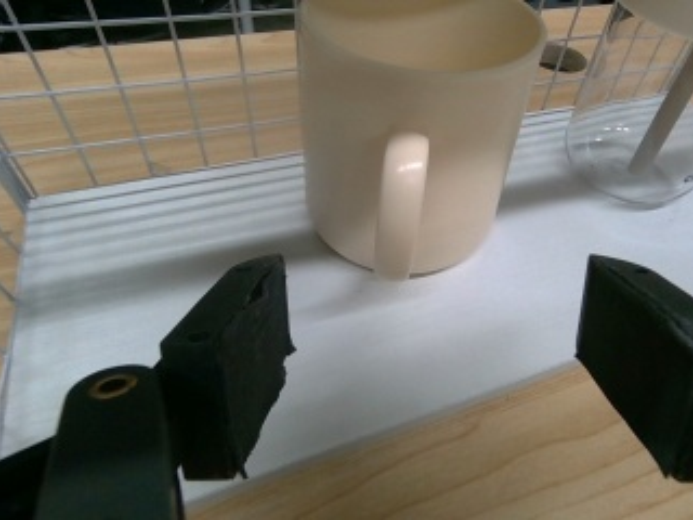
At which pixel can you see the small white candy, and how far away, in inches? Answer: I can't answer that: there isn't a small white candy in the photo.
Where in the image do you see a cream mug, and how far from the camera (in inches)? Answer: column 416, row 131, 5.5 inches
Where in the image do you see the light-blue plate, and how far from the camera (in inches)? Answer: I can't spot any light-blue plate.
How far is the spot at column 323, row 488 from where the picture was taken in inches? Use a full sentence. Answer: The spot at column 323, row 488 is at a depth of 6.3 inches.
